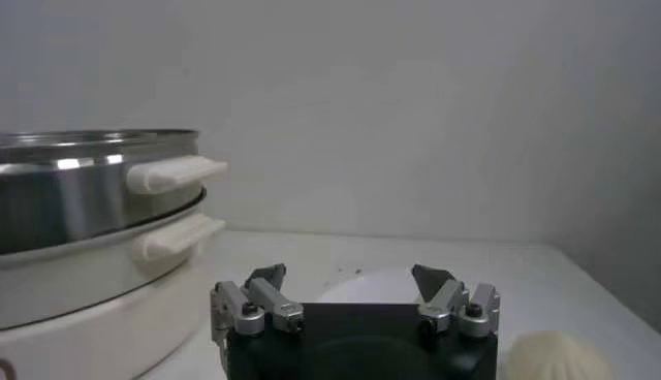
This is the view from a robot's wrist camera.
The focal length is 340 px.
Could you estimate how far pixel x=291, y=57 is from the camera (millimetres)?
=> 614 millimetres
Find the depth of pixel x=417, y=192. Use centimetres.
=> 60.4 centimetres
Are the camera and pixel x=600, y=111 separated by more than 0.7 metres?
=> no
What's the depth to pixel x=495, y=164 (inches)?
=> 22.1 inches
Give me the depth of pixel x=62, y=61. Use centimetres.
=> 75.7 centimetres
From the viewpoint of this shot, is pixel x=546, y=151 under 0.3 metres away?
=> no
